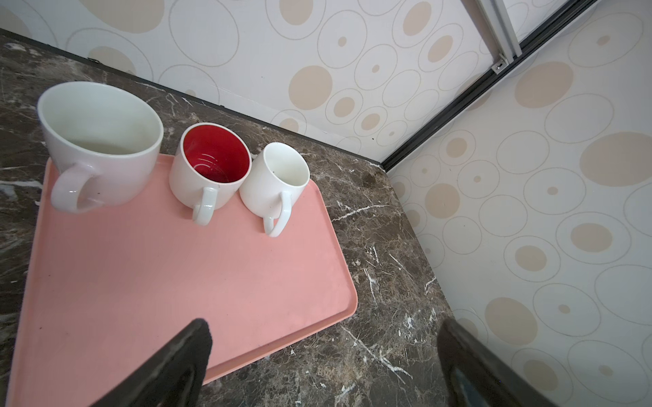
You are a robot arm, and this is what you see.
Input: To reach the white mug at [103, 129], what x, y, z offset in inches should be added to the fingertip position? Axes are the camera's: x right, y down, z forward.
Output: [-8.9, -4.8, 5.5]
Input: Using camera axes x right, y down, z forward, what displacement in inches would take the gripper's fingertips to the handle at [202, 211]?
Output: [-5.5, -1.7, 6.7]
